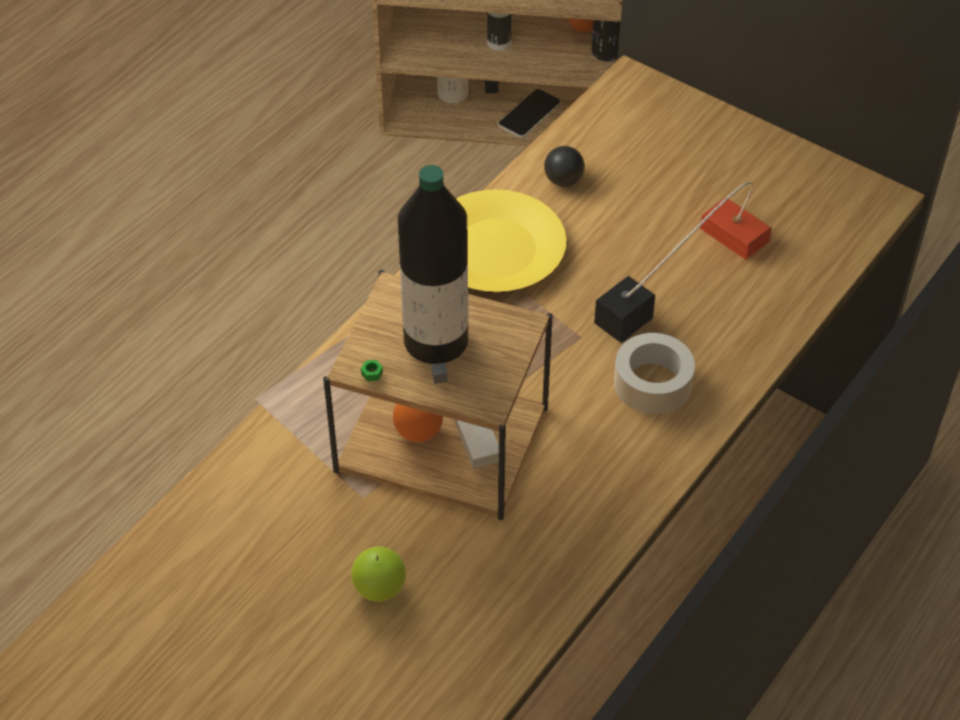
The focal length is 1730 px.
The estimated depth of point (633, 498) from the camera is 2.4 meters.
Between the bottle seen at (434, 270) and the ball seen at (564, 166), the more distant from the lens is the ball.
The distance from the camera to the nut seen at (369, 366) comes out to 2.3 meters.
Looking through the camera, point (352, 290) is about 3.5 meters away.
